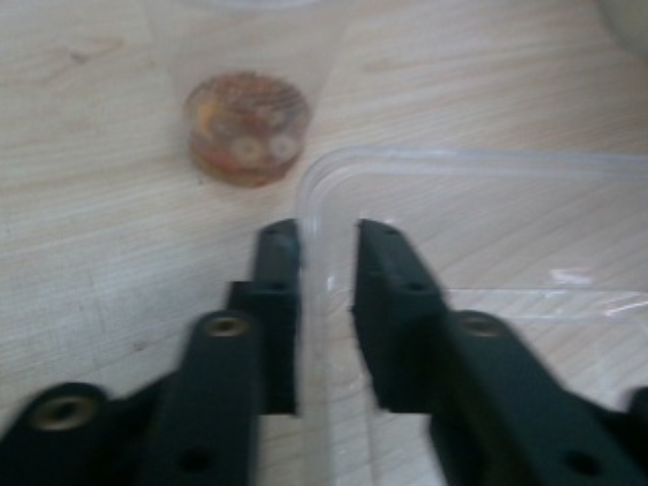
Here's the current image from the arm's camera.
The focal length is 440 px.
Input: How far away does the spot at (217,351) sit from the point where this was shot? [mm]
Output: about 67mm
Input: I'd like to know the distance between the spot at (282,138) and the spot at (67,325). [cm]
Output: about 10.4cm
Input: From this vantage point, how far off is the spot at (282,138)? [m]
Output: about 0.171m
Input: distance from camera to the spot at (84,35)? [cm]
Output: about 20.3cm
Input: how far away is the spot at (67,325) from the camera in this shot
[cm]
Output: about 14.5cm
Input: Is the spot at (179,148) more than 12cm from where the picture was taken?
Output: yes
